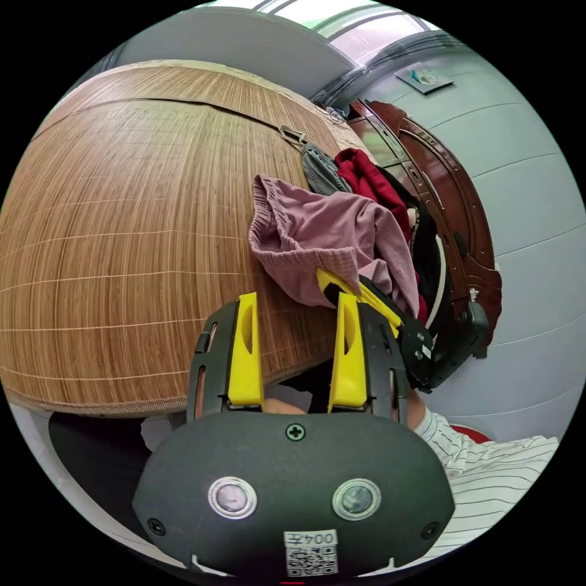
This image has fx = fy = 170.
farther item, the point at (405, 166) vs the point at (431, 303)	the point at (405, 166)
farther item, the point at (150, 384) vs the point at (405, 190)	the point at (405, 190)
farther item, the point at (394, 195) vs the point at (181, 342)	the point at (394, 195)
camera-to-point at (190, 305) distance	29.3 centimetres
the point at (190, 305) to the point at (181, 342) dist	7.1 centimetres
